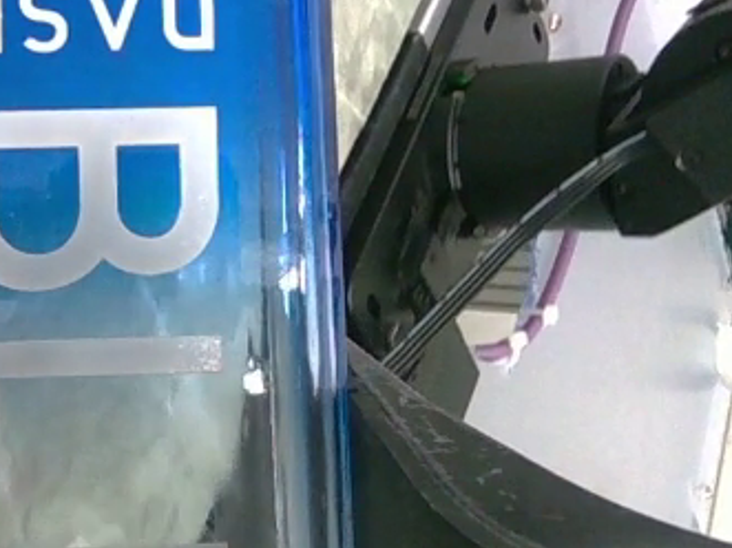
Prompt: What depth would a depth sensor at the camera report for the spot at pixel (445,332) (millimeters)? A rough figure will do. Tell me briefly.
Response: From the lens, the spot at pixel (445,332) is about 390 millimeters away.

Prompt: From this vantage point, how far off is the bottle at (78,133) (millimeters)? A rough figure will do. Tell me briefly.
Response: The estimated depth of the bottle at (78,133) from the camera is 99 millimeters.

Prompt: How far does the camera sit from the spot at pixel (377,332) (millimeters)? A rough figure will do. Tell me briefly.
Response: The camera sees the spot at pixel (377,332) at a depth of 336 millimeters.

